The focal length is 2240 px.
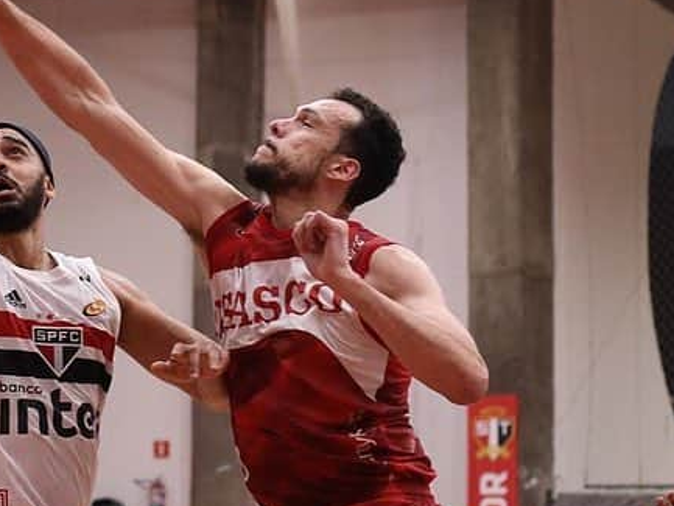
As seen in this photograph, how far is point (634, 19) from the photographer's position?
1994 cm

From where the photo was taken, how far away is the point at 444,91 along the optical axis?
18754 millimetres

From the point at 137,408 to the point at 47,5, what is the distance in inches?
151

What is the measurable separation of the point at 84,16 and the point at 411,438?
50.6ft

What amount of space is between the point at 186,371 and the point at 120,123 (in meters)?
0.73

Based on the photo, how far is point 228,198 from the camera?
548cm

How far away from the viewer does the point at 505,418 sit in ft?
58.2

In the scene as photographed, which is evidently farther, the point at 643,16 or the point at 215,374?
the point at 643,16

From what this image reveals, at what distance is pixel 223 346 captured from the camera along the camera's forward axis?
527 cm

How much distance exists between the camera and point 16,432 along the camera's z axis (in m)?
5.23

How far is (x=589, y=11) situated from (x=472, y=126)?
168cm

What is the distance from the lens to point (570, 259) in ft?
61.4

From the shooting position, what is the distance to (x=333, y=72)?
19.0 m

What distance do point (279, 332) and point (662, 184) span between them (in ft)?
49.8

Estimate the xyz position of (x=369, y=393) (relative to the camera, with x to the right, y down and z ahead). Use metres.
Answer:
(0.07, 0.32, 5.13)

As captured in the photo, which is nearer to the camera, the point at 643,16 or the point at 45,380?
the point at 45,380

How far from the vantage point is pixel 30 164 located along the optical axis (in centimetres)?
551

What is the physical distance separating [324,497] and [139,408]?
577 inches

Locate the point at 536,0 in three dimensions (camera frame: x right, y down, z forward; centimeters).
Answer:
(165, -209, 1861)

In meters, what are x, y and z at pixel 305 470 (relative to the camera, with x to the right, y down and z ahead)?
(-0.07, 0.50, 5.10)

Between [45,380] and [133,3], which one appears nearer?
[45,380]
